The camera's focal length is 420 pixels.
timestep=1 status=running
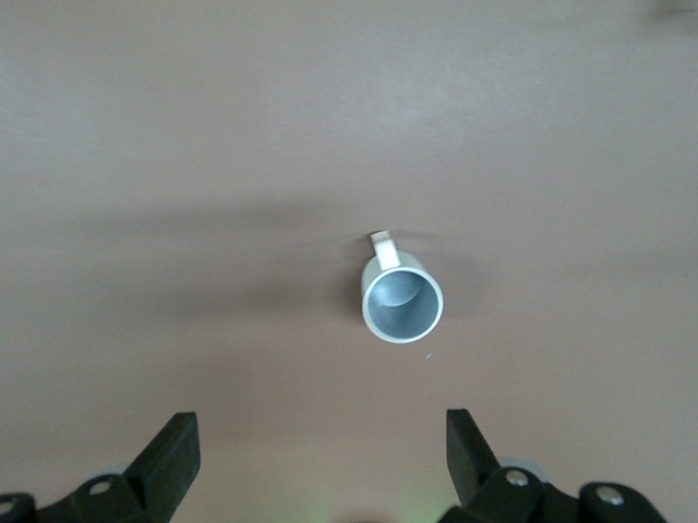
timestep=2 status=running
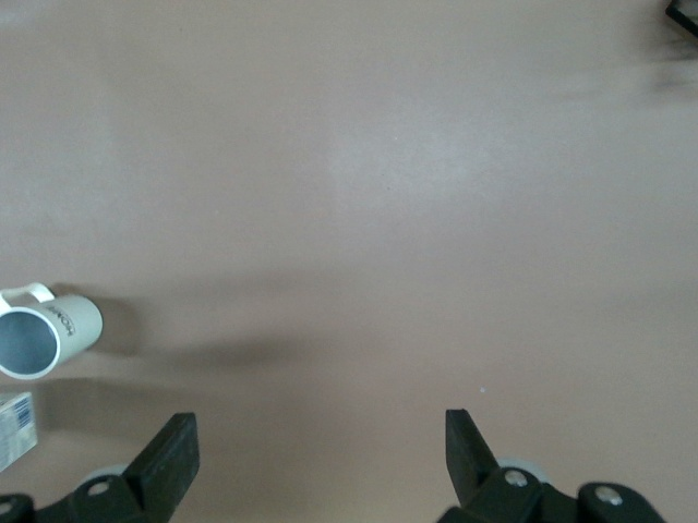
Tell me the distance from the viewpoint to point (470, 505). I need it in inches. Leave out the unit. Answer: 3.6
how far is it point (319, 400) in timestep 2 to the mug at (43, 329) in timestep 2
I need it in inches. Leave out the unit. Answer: 13.8
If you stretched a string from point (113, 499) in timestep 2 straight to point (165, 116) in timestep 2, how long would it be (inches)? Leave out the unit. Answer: 21.0
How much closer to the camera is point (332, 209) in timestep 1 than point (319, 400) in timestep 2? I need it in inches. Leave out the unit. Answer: 3.7
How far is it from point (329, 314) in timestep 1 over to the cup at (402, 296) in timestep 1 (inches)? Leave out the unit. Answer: 3.7
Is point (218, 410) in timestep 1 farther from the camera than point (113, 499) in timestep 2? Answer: Yes
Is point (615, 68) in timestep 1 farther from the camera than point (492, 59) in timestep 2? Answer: No
